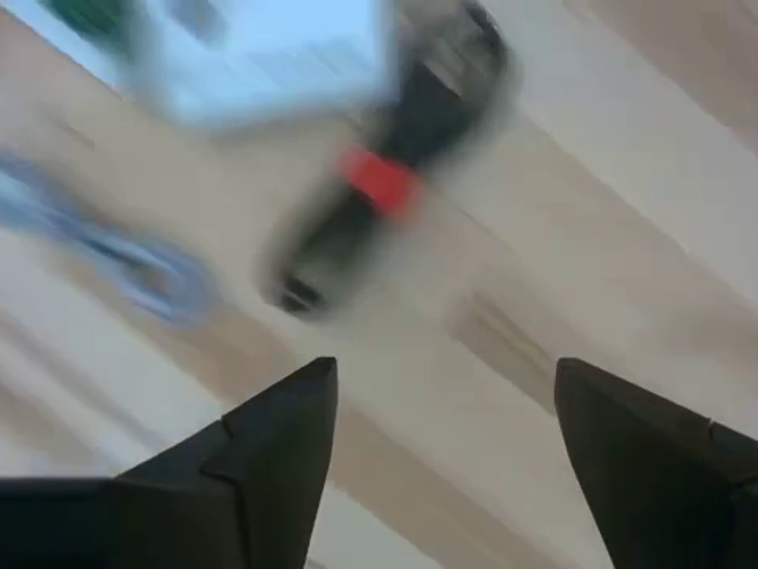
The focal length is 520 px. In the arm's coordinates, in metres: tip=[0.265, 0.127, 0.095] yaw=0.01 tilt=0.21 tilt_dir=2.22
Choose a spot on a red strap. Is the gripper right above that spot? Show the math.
Red strap: pixel (382, 179)
Spot straight below the gripper: (458, 283)
Error right in the image ~ -0.028 m
Error up in the image ~ 0.042 m
Image right, in the arm's axes = (cos(yaw), sin(yaw)) = (cos(0.01), sin(0.01)) = (1.000, 0.010)
Image up, in the arm's axes = (-sin(yaw), cos(yaw)) = (-0.010, 1.000)
Move = error right * image right + error up * image up = -0.028 * (1.000, 0.010) + 0.042 * (-0.010, 1.000) = (-0.028, 0.042) m
Goal = tip + move = (0.265, 0.127) + (-0.028, 0.042) = (0.237, 0.169) m
Length of the move = sqrt((-0.028)**2 + 0.042**2) = 0.050 m
Lined up (within 0.02 m)? 0.050 >= 0.02, so no
